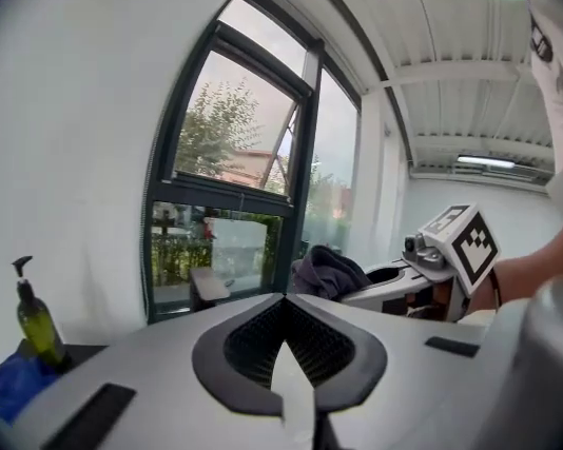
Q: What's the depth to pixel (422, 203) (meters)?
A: I'd say 3.083 m.
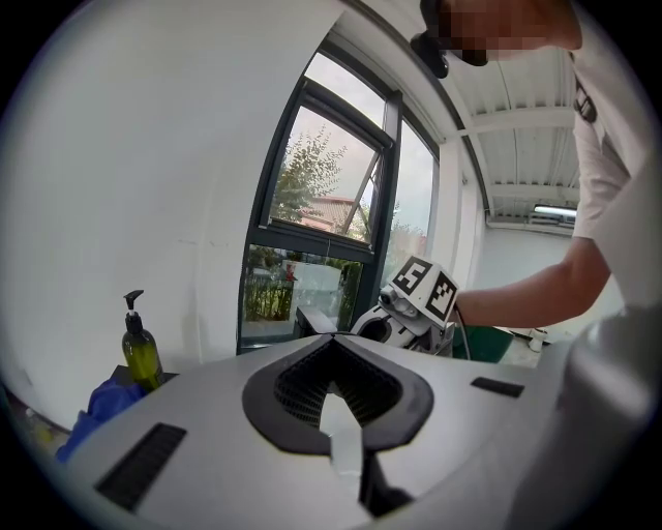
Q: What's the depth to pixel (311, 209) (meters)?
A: I'd say 0.772 m.
